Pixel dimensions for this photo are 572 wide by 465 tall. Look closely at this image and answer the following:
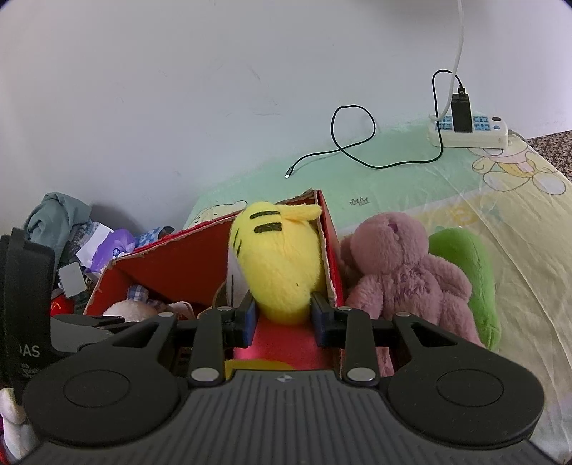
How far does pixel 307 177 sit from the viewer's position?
54.2 cm

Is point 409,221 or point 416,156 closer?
point 409,221

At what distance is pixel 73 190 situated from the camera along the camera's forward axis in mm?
704

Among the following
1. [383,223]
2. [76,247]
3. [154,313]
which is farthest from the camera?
[76,247]

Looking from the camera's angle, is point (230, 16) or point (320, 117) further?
point (320, 117)

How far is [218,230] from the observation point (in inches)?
10.77

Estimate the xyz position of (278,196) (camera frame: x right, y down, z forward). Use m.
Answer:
(-0.014, -0.070, 0.531)

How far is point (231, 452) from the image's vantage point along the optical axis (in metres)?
0.034

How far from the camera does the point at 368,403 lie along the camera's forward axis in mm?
46

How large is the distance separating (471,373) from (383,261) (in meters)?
0.134

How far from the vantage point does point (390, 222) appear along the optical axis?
0.602 ft

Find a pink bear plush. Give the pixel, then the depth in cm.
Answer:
(404, 279), 17.3 cm

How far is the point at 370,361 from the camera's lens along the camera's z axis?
0.199 feet

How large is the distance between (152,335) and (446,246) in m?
0.234

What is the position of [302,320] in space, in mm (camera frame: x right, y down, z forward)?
(8, 44, 127)

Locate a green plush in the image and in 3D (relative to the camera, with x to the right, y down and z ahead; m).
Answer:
(472, 272), at (0.157, 0.034, 0.183)

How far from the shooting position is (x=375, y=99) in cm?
52.5

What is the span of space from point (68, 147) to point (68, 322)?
767 mm

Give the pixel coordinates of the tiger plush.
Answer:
(279,264)

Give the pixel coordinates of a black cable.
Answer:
(353, 143)

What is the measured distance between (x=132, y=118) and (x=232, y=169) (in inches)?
12.17

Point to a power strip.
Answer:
(473, 136)
